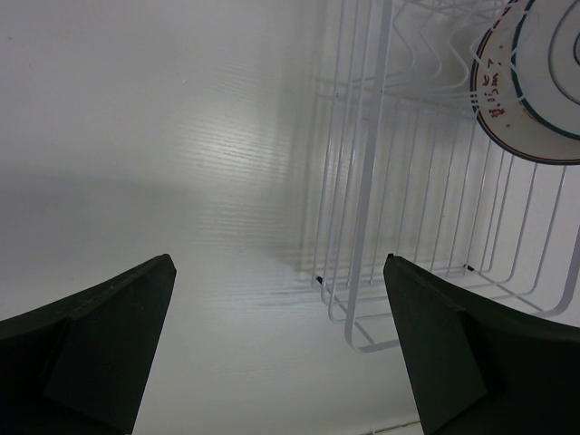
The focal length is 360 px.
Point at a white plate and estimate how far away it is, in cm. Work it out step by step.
Pixel: (504, 118)
Endpoints: (489, 30), (540, 161)
Span in pixels = sqrt((540 - 489)^2 + (161 - 30)^2) = 141 px
Actual span ≈ 15.9 cm
Distance = focal length * actual span / span in pixels = 360 * 15.9 / 141 = 40.6 cm
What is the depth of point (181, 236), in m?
0.317
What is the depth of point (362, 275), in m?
0.414
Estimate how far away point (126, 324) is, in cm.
10.5
